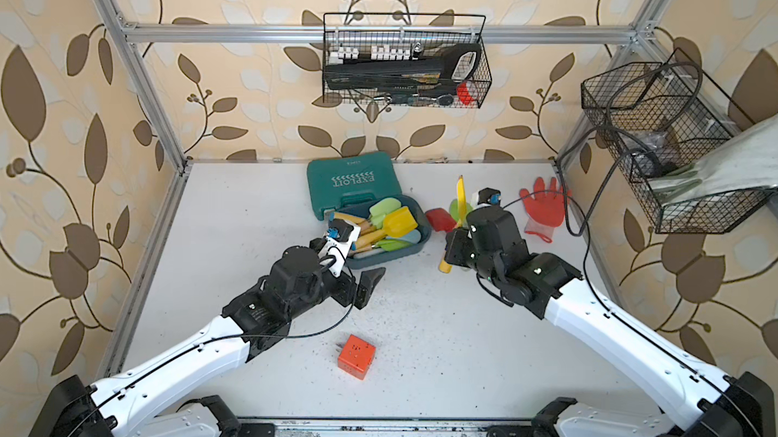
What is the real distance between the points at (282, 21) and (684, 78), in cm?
85.2
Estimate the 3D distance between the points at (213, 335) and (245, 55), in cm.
72.1
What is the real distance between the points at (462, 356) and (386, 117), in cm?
64.7
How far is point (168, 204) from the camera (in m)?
1.19
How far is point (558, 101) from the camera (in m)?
1.10
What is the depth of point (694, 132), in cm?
75.5
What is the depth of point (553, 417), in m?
0.65
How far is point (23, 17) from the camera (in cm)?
68.2
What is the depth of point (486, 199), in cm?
70.5
